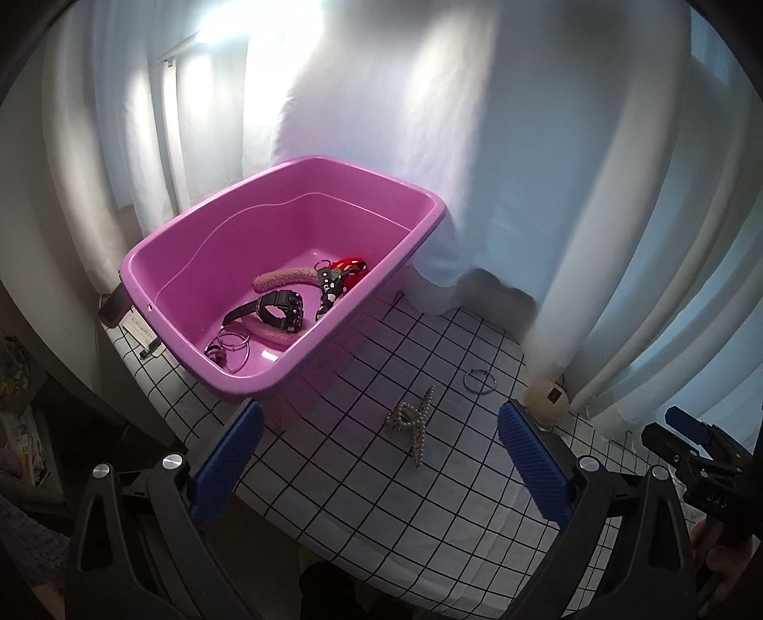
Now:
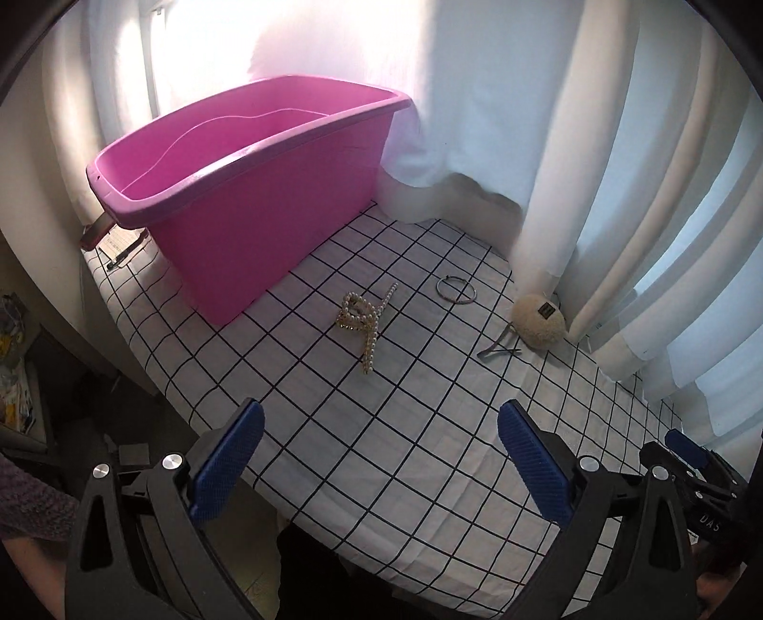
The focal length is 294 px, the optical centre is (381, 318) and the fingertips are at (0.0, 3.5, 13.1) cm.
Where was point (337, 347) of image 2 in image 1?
[389, 445]
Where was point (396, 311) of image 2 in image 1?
[433, 408]
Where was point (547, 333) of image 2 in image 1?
[554, 414]
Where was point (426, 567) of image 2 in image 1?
[469, 600]
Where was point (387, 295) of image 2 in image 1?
[427, 397]
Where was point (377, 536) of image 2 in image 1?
[433, 584]
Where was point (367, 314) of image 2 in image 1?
[415, 420]
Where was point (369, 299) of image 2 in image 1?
[412, 401]
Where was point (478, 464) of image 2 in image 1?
[503, 523]
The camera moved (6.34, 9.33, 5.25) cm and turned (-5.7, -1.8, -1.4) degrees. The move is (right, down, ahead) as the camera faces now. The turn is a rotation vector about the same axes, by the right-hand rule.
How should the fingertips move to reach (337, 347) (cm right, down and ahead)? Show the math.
Match in image 1: (389, 445)
Lens distortion: too large to triangulate
Depth by eye ≈ 30.2 cm
Right of the camera = (x - centre x) · depth / focal length = (337 - 381) · 30.2 / 294 = -4.5 cm
Down from the camera = (y - centre y) · depth / focal length = (347 - 318) · 30.2 / 294 = 3.0 cm
From the fingertips = (right, down, depth) - fingertips = (-4.5, 3.0, 30.2) - (0.0, 3.5, 13.1) = (-4.5, -0.5, 17.1) cm
Would the fingertips close on that exact spot? no
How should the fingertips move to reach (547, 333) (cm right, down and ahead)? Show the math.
Match in image 1: (554, 414)
Lens distortion: too large to triangulate
Depth by eye ≈ 31.2 cm
Right of the camera ≈ 19.9 cm
Down from the camera ≈ 1.8 cm
From the fingertips = (right, down, depth) - fingertips = (19.9, 1.8, 31.2) - (0.0, 3.5, 13.1) = (19.9, -1.7, 18.1) cm
Would the fingertips close on that exact spot? no
